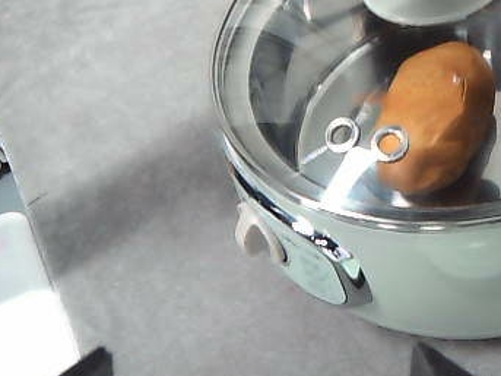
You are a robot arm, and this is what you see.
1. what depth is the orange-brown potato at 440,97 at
I'd estimate 0.343 meters.
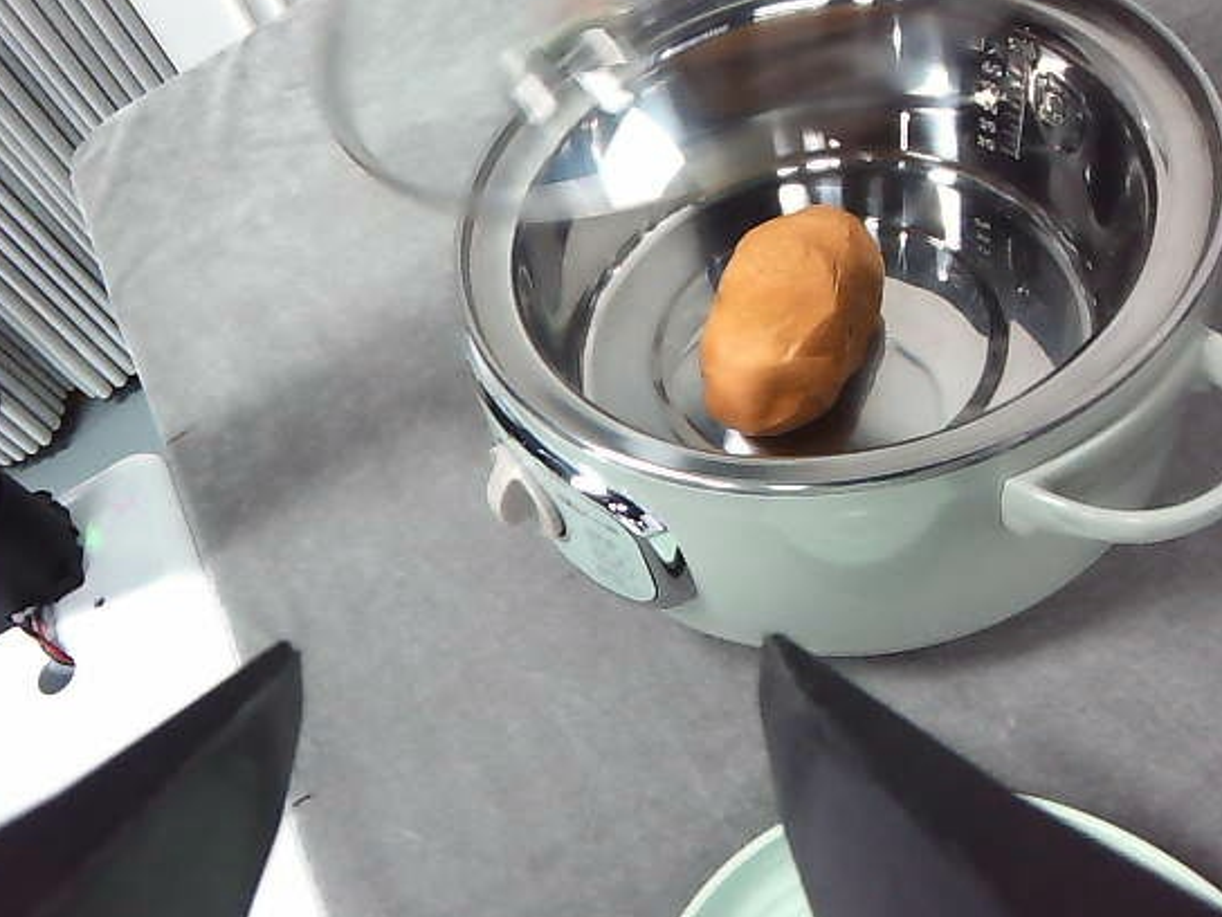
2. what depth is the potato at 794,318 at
I'd estimate 0.343 meters.
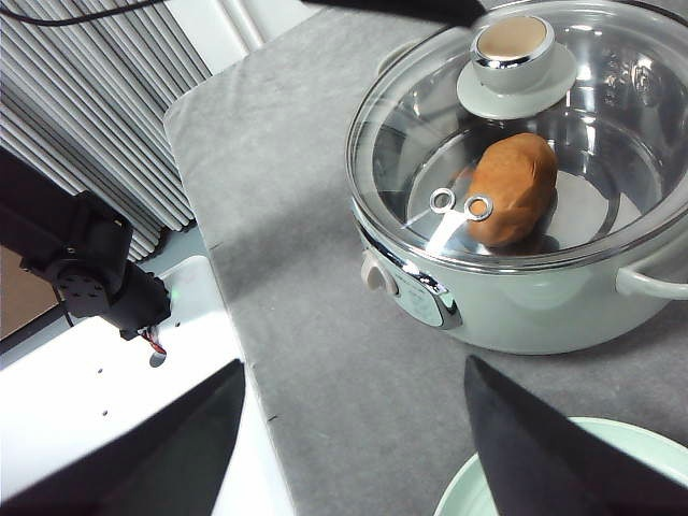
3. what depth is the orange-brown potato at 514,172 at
I'd estimate 0.339 meters.
